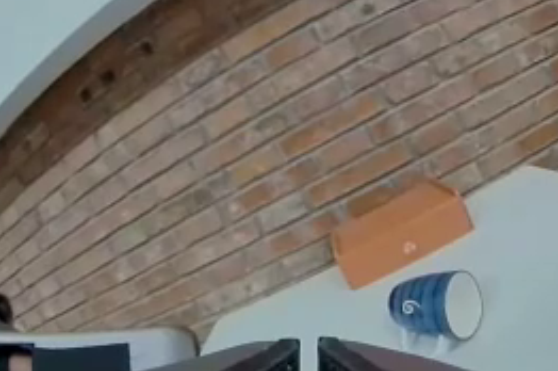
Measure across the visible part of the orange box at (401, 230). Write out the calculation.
Real size: about 23.5 cm
Edges: (337, 263), (460, 200)
Size in pixels = sqrt((460 - 337)^2 + (263 - 200)^2) = 138 px
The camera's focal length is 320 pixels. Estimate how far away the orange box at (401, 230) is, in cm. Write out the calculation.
Distance = focal length * real size / size in pixels = 320 * 23.5 / 138 = 54.5 cm
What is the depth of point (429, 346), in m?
0.34
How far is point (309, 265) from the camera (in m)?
0.70
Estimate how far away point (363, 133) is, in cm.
64.1
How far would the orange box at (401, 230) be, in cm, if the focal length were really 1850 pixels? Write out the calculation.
Distance = focal length * real size / size in pixels = 1850 * 23.5 / 138 = 315.0 cm
